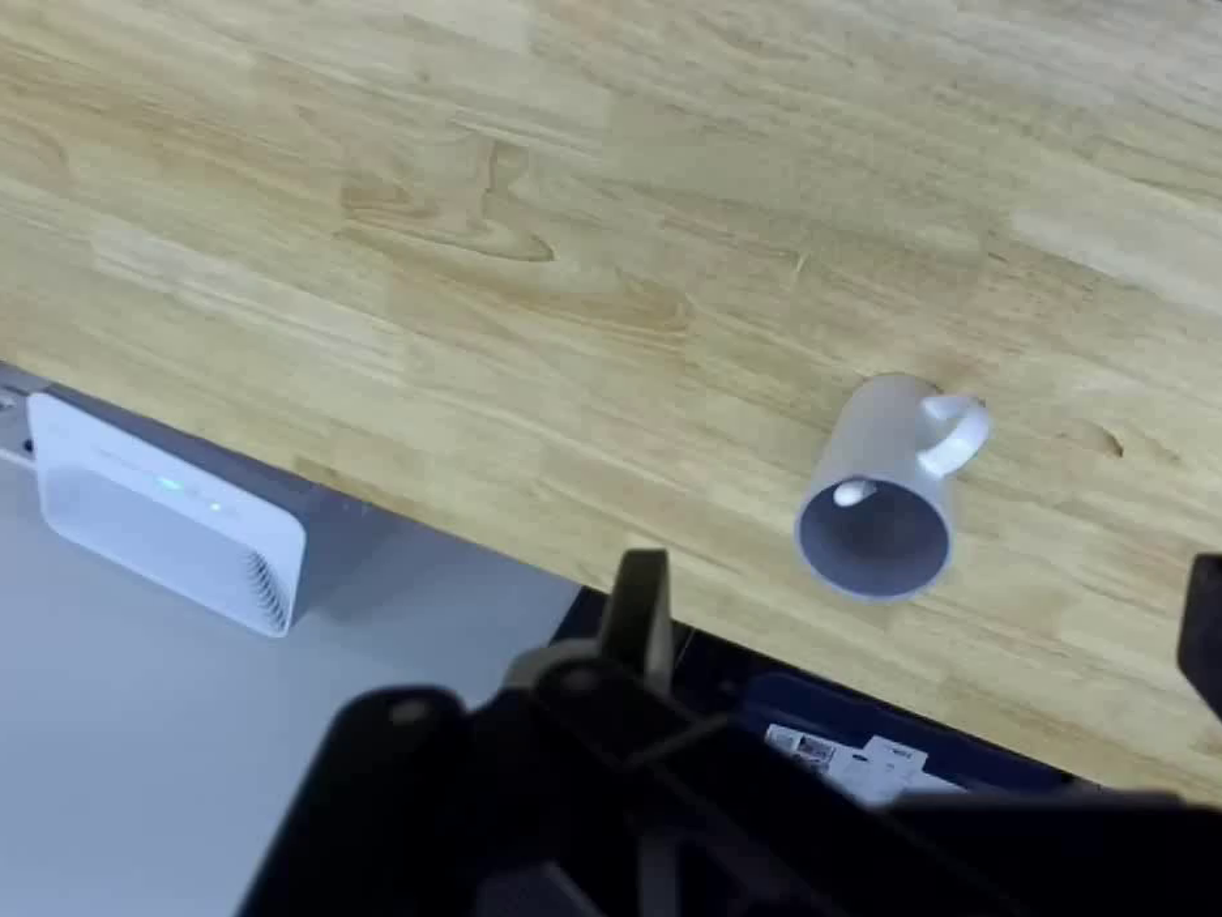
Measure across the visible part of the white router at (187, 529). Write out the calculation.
True span ≈ 35.9 cm
Opposite edges: (33, 454), (299, 584)
Span in the image = √((299 - 33)² + (584 - 454)²) = 296 px
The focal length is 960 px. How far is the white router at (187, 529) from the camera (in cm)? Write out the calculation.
Depth = focal length · true span / span in the image = 960 · 35.9 / 296 = 116.4 cm
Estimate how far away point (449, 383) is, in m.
0.68
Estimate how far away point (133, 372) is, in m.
0.75
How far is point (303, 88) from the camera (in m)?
0.58
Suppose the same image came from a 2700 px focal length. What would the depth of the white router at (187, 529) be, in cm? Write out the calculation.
Depth = focal length · true span / span in the image = 2700 · 35.9 / 296 = 327.5 cm
